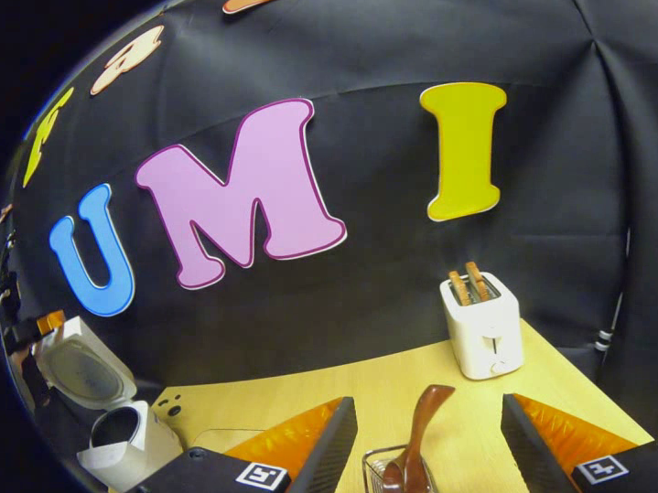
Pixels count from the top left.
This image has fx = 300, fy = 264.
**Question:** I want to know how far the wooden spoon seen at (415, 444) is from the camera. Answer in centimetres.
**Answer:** 25.6

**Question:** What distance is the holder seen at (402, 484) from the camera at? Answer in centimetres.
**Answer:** 22.5

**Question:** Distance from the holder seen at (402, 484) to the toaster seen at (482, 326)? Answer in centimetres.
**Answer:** 31.1

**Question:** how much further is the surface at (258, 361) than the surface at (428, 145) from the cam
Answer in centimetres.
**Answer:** 21.1

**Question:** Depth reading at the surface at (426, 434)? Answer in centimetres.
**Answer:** 36.4

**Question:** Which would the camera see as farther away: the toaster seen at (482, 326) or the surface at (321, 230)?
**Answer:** surface at (321, 230)

